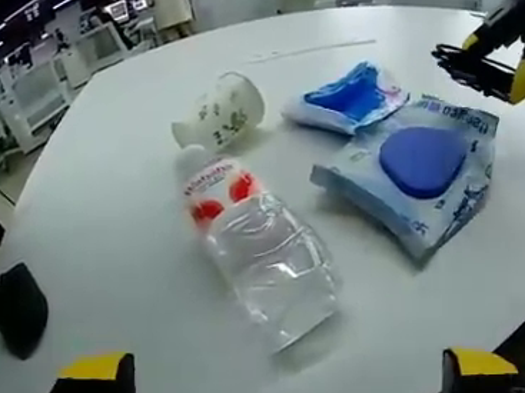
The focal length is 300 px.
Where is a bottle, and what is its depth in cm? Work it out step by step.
Pixel: (271, 257)
Edges: (214, 261), (290, 212)
Size in pixels = √((290 − 214)² + (261 − 212)²) = 90 px
Real size ≈ 5.1 cm
Distance from the camera = focal length × real size ÷ size in pixels = 300 × 5.1 ÷ 90 = 17.0 cm
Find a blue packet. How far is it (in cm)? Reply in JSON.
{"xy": [424, 222], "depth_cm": 20.0}
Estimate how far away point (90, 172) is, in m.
0.330
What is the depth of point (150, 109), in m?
0.435
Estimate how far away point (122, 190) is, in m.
0.288
